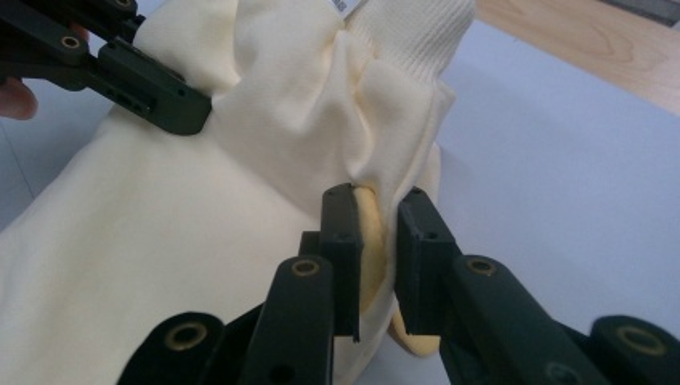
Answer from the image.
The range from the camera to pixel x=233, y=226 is 15 centimetres.
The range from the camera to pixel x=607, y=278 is 15 centimetres.
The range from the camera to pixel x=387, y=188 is 10 centimetres.
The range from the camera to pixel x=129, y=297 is 15 centimetres.
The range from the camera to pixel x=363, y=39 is 10 centimetres.
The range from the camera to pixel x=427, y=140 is 10 centimetres.
